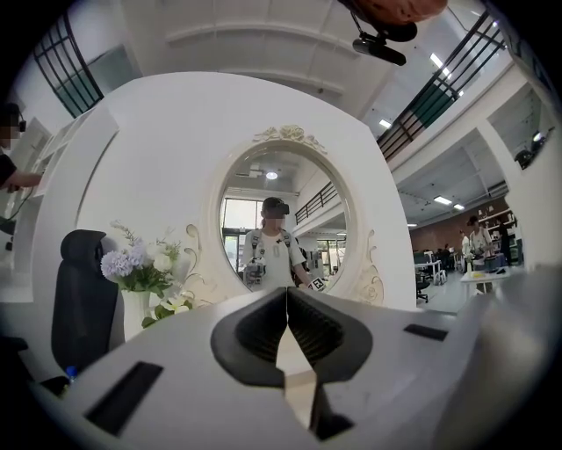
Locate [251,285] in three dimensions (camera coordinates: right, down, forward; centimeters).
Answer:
(-8.3, 16.1, 32.5)

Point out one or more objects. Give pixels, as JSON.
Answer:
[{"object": "flowers", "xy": [145, 268]}, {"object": "oval mirror", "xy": [281, 220]}]

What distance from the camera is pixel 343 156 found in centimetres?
54.5

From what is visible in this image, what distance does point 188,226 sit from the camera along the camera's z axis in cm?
30.8

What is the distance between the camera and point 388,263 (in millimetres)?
446

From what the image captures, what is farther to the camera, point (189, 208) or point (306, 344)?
point (189, 208)

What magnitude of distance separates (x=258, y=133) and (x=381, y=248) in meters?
0.66

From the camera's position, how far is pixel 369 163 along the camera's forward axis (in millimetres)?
610

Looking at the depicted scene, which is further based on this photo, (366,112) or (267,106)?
(366,112)

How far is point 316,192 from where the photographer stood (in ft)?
1.59

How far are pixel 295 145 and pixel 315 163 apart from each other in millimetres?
111

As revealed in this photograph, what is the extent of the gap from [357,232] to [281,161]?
1.268 ft

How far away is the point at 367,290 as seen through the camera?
0.37m

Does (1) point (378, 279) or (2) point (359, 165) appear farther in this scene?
(2) point (359, 165)

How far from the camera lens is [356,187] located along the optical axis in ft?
1.64

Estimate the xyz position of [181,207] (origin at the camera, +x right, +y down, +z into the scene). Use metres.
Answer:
(-0.290, -0.046, 0.321)

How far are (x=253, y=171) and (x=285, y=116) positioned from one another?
368 mm

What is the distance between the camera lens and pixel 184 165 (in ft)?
1.19
